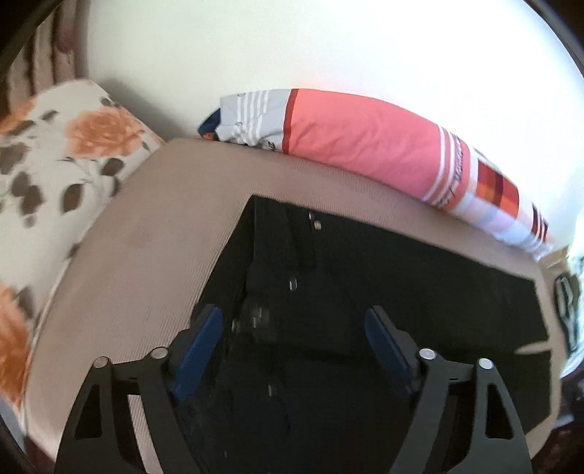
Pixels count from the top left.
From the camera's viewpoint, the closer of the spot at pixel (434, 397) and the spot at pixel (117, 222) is the spot at pixel (434, 397).
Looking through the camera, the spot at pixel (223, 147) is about 0.39 metres away.
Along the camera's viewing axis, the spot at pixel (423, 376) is 0.06 metres out.
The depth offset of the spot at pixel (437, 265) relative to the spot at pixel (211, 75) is -0.05 metres.
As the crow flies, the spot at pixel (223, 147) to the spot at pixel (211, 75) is 0.19 metres.
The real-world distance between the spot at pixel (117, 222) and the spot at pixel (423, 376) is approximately 0.37 metres.
